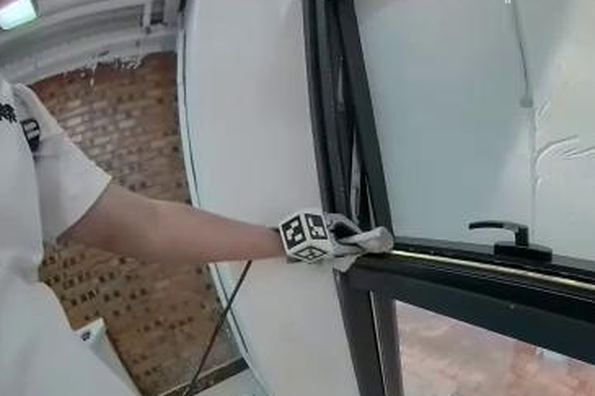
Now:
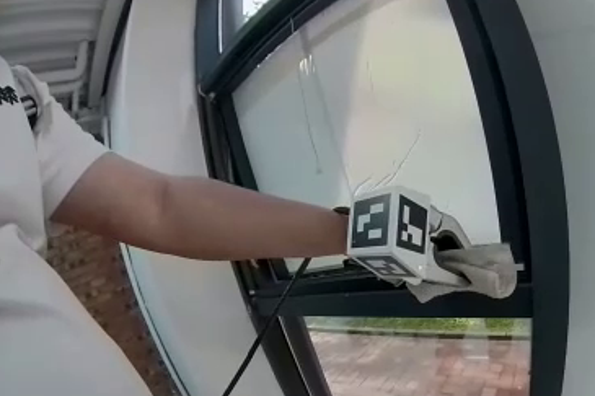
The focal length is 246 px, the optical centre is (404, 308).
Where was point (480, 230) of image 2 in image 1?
out of view
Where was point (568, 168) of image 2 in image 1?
out of view
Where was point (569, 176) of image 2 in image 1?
out of view
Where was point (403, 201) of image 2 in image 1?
moved
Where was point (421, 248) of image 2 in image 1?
moved
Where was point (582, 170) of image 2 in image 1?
out of view
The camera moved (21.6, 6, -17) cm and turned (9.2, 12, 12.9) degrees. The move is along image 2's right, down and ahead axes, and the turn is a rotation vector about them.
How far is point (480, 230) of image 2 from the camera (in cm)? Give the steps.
Same point in image 1: out of view, so can't triangulate
Depth ~ 50.3 cm
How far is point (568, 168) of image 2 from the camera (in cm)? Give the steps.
Same point in image 1: out of view, so can't triangulate
Depth ~ 33.8 cm
